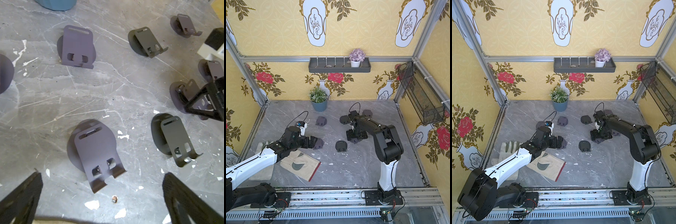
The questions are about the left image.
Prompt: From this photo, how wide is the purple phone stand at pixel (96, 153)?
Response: About 8.2cm.

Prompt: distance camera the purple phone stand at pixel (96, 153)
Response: Estimated at 19.6cm.

